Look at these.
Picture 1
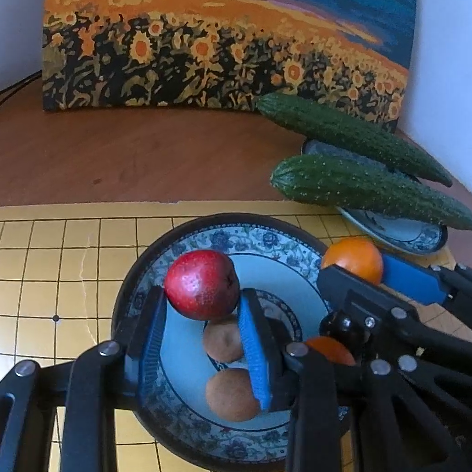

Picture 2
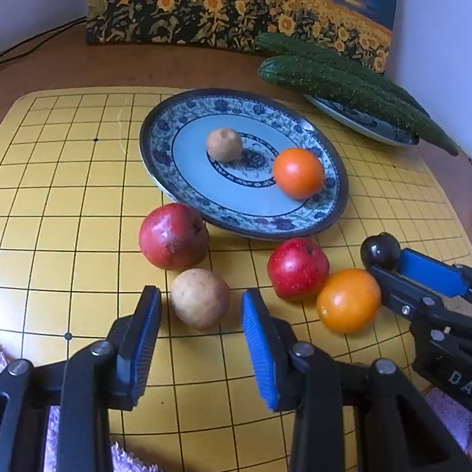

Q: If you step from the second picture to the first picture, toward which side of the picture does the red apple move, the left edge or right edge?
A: left edge
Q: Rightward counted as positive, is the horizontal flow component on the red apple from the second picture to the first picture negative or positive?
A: negative
